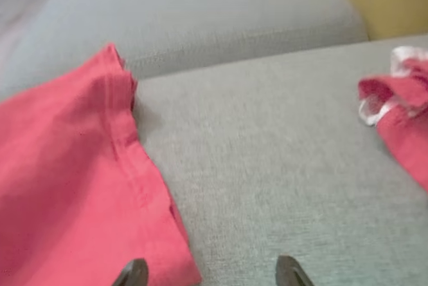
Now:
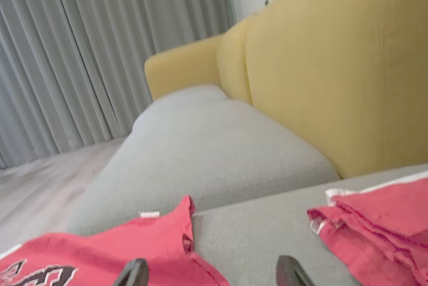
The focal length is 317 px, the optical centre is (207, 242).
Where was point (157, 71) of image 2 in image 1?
out of view
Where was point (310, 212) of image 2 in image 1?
[363, 85]
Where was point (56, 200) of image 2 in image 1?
out of view
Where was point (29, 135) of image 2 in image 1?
out of view
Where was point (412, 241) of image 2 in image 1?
out of view
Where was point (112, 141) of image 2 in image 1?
out of view
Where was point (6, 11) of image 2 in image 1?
out of view
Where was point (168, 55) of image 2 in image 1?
out of view
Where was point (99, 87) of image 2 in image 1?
out of view
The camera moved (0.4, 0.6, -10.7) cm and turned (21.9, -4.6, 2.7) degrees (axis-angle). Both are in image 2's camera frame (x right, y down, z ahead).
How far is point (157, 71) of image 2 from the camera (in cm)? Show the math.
Match in image 1: out of view, so can't triangulate
Depth by eye: about 275.2 cm
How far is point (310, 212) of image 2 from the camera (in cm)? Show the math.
Match in image 1: (363, 85)
Lens distortion: small
Without the rotation = (363, 85) rotated by (-21.9, 4.6, -2.7) degrees = (373, 207)
Disparity in x = 373 - 310 = 63 px
Pixels from centre = 373 - 207 = 166 px
Depth = (focal length * move right - pixels from centre * move ahead) / disparity = (317 * 0.4 - 166 * (-10.7)) / 63 = (126.8 - (-1776.2)) / 63 = 1903 / 63 = 30.2 cm
